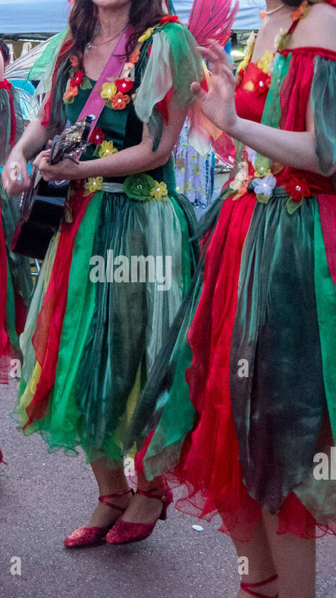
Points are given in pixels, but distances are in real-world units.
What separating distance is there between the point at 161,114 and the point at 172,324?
739 millimetres

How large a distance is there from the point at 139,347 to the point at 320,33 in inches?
48.6

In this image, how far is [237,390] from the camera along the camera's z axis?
9.23 ft

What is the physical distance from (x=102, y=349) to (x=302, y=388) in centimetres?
93

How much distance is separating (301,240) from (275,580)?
3.35ft

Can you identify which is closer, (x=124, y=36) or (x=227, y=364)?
(x=227, y=364)

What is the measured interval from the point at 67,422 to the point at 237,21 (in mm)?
7203

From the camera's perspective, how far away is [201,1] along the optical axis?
368cm

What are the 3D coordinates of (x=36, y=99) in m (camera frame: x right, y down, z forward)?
(-0.48, -0.73, 4.01)

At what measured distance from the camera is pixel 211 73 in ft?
8.87

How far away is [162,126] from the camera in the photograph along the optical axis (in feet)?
11.4

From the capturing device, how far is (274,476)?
9.14 ft

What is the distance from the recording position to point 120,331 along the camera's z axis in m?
3.52

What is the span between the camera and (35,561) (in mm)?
3708

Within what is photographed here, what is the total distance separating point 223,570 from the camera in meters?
3.67

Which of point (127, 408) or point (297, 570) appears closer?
point (297, 570)

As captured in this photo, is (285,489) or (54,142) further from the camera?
(54,142)

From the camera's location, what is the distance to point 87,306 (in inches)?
139

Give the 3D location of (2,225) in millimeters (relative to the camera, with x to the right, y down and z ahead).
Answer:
(-650, -291, 4291)

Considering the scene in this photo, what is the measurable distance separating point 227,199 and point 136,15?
92 centimetres

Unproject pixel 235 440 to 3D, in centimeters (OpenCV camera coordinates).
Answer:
(17, 37, 284)
